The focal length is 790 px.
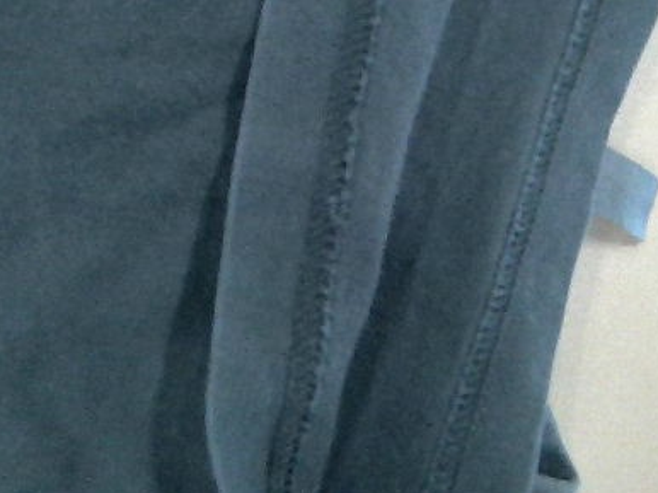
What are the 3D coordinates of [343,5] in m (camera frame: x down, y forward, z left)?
(-0.049, 0.158, -0.003)

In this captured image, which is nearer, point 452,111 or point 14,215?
point 14,215

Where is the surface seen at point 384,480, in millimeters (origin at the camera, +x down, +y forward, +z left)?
(47, 161, -11)

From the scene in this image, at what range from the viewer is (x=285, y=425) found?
15.7 cm

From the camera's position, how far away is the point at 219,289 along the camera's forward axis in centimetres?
15.6

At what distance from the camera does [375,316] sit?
16.5 cm

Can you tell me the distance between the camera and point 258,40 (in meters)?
0.16

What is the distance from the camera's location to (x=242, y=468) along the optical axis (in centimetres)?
15.6

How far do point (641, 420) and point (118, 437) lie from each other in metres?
0.12

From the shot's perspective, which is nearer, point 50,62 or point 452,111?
point 50,62

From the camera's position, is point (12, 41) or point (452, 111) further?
point (452, 111)

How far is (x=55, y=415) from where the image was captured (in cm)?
15.1

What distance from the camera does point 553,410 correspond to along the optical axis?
0.604 feet

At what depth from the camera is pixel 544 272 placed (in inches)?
6.62

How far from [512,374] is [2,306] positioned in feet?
0.33

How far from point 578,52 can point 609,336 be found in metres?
0.07

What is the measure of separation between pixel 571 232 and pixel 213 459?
3.49 inches

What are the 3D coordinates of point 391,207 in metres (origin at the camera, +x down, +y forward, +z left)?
(-0.008, 0.163, -0.013)

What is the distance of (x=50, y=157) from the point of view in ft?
0.48
